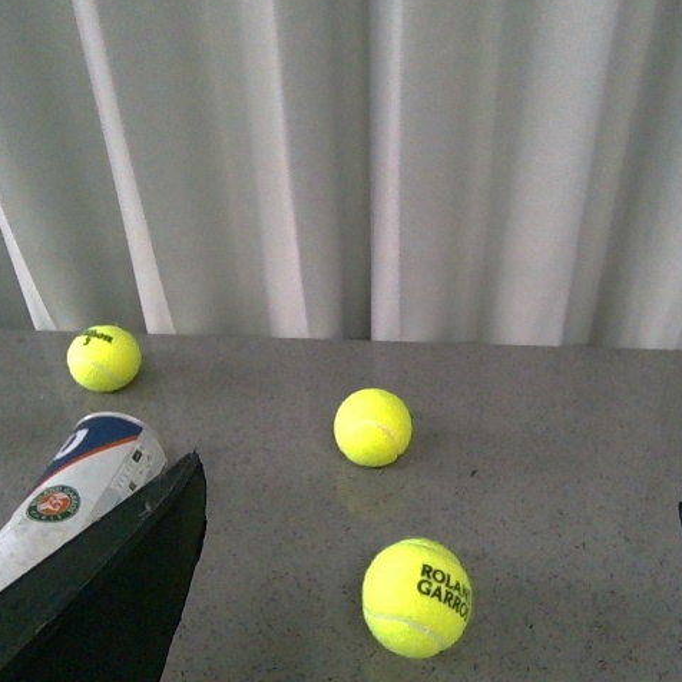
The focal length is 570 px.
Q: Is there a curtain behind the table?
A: Yes, a pleated curtain hangs behind it.
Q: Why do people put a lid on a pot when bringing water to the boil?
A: The lid keeps heat and steam in, so the water boils sooner.
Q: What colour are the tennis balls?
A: Bright yellow-green.
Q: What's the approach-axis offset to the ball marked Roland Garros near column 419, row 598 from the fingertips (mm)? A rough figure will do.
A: Looks like 138 mm.
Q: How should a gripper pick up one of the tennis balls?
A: Close the fingers gently around the middle of the ball on opposite sides, so it doesn't roll or slip away.
